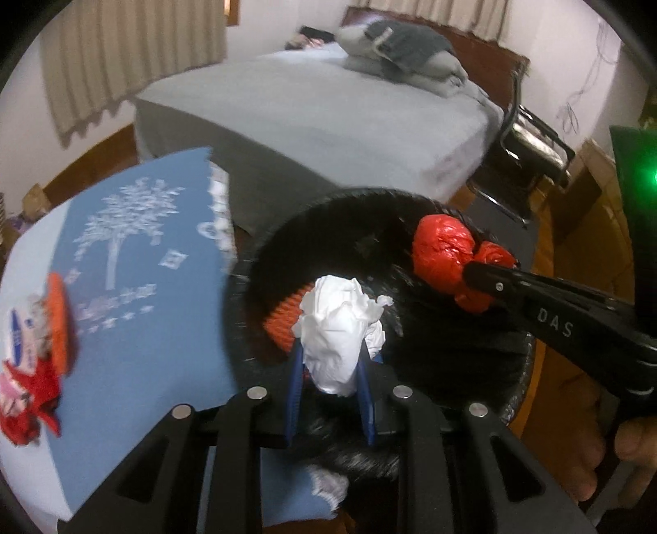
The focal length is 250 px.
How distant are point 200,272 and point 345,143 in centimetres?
42.5

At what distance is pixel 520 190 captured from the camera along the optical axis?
1422 millimetres

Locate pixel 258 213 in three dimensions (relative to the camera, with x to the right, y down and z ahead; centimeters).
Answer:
(-22.1, -20.9, 75.1)

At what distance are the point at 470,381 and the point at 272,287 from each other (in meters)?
0.246

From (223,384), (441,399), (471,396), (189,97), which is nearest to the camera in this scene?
(223,384)

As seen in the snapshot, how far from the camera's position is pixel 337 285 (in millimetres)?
127

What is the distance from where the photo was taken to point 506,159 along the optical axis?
4.397ft

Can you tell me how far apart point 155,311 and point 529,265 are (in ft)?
4.940

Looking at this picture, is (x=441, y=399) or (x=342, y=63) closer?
(x=441, y=399)

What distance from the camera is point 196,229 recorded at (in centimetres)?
28.0

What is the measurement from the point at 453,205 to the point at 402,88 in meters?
0.663

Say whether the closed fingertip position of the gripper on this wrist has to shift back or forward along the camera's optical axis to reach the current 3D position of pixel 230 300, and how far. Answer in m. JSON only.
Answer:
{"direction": "forward", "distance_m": 0.081}

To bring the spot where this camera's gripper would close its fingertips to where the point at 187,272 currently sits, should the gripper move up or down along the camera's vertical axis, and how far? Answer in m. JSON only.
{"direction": "up", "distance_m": 0.042}

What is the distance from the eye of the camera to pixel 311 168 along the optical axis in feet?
1.588

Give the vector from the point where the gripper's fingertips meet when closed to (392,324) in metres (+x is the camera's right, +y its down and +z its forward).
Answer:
(0.100, 0.036, 0.253)

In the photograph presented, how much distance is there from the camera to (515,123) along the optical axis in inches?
36.37

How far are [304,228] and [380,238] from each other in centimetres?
12.1

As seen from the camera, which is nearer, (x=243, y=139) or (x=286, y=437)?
(x=286, y=437)

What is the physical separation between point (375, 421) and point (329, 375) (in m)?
0.045

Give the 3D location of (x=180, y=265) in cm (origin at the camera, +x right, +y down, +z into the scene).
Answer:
(-16.7, -1.6, 24.9)

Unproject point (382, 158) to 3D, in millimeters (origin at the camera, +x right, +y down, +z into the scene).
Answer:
(113, -255, 478)

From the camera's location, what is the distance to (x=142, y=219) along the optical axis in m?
0.277

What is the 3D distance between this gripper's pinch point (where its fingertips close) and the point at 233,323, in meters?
0.106

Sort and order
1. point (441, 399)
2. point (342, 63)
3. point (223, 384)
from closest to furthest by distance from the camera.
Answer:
1. point (223, 384)
2. point (441, 399)
3. point (342, 63)

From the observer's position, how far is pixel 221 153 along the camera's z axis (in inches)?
26.62

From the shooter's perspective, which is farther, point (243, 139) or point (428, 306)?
point (243, 139)

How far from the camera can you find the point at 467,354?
26.6 centimetres
